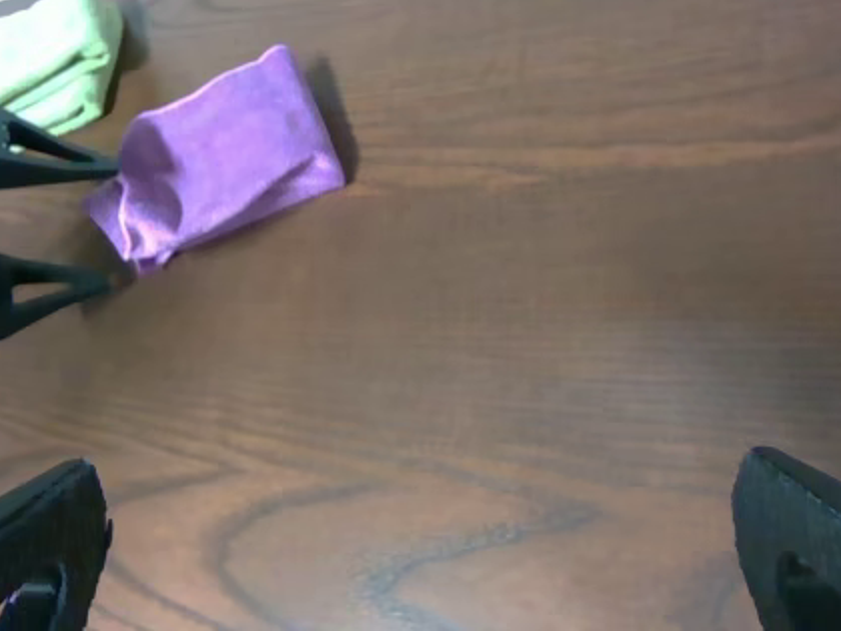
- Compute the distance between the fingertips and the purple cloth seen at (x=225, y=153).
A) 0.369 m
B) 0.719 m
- A
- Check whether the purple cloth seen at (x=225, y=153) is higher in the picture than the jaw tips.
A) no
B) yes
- B
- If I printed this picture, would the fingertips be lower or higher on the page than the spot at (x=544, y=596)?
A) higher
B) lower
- A
